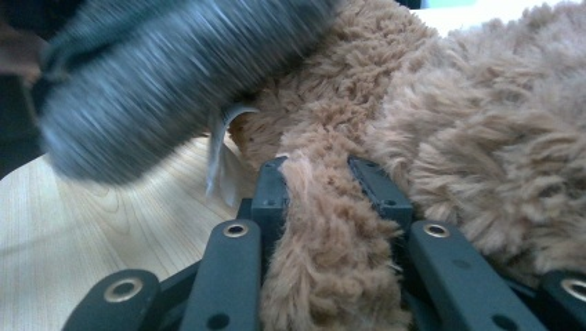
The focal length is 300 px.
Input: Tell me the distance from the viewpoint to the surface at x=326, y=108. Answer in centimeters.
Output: 10.5
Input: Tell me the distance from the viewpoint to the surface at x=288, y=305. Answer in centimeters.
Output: 6.0
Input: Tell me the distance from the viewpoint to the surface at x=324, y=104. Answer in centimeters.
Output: 10.9
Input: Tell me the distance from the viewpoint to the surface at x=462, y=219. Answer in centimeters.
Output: 7.3
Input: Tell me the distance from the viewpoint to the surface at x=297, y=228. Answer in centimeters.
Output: 7.3
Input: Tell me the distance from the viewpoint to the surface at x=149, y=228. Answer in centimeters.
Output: 22.7
